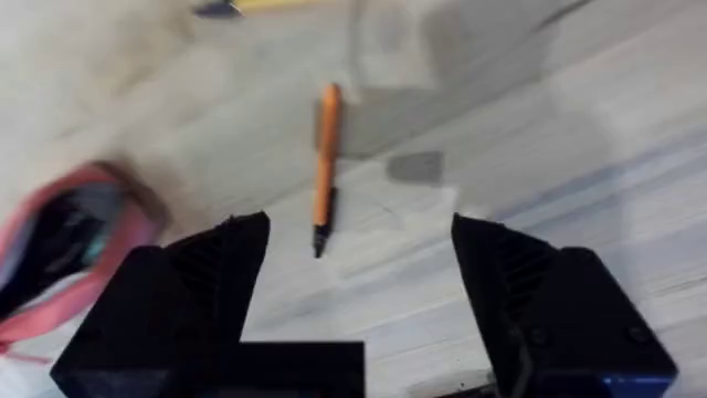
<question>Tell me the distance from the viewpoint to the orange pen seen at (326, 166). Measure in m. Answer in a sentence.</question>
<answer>That's 0.311 meters.</answer>
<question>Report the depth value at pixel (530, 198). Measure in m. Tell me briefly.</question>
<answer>About 0.300 meters from the camera.</answer>
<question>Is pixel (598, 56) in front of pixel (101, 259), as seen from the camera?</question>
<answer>Yes</answer>
